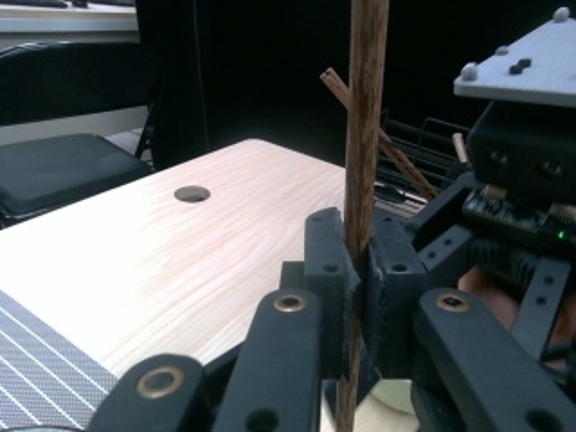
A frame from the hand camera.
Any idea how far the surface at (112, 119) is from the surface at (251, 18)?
28.1 in

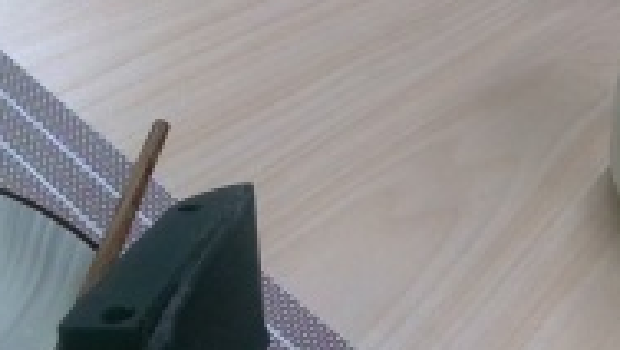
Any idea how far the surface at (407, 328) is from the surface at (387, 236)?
1.4 in

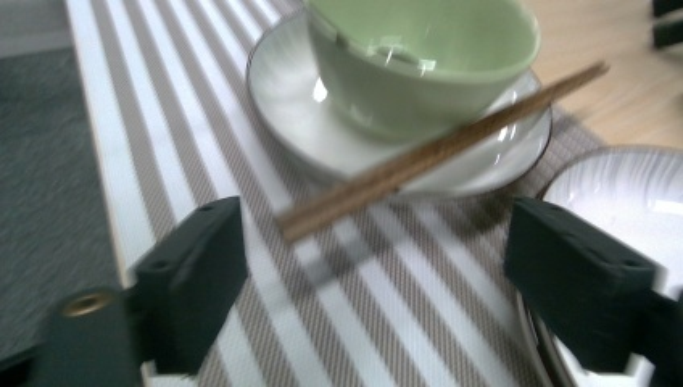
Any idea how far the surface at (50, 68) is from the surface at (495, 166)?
60.4 in

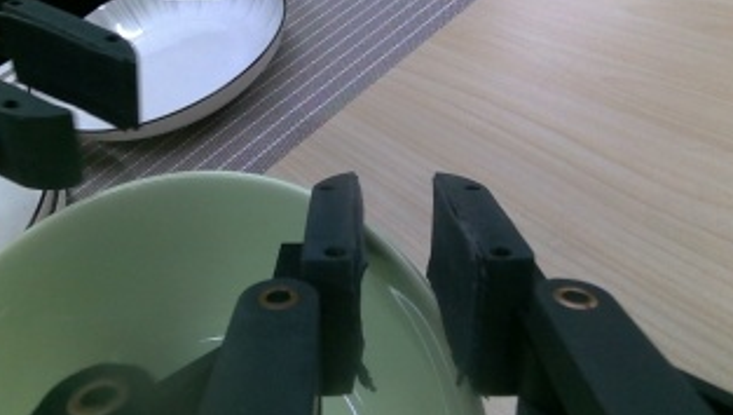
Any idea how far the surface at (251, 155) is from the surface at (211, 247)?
5.8 in

